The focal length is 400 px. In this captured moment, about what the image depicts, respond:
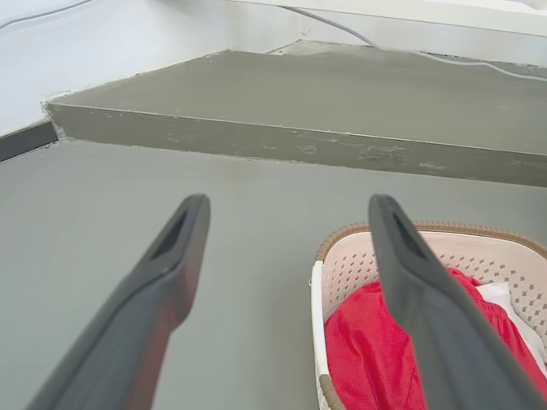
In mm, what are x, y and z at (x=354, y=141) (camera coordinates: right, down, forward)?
(137, -109, 668)

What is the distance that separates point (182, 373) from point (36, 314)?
206 millimetres

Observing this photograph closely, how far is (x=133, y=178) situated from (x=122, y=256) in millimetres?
155

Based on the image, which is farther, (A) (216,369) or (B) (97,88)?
(B) (97,88)

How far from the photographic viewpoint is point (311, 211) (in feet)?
2.110

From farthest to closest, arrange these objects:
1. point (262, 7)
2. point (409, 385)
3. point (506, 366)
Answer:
point (262, 7) > point (409, 385) > point (506, 366)

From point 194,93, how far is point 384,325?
505 mm

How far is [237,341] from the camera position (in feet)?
1.641

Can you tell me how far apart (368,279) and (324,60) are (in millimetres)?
508

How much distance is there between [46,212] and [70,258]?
10.1 cm

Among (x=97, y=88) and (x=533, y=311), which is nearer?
(x=533, y=311)

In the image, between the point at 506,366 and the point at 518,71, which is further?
the point at 518,71

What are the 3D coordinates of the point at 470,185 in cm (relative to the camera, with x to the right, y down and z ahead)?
(35.0, -3.4, 70.1)

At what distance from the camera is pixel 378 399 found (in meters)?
0.414

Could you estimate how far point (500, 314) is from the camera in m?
0.448

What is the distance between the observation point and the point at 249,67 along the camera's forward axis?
30.95 inches

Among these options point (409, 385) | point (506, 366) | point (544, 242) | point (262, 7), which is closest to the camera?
point (506, 366)

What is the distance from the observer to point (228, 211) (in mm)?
634

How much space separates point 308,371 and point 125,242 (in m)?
0.312

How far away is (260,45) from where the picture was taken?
857 millimetres

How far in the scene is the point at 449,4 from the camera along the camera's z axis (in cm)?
61.1

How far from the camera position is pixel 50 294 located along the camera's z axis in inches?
20.60
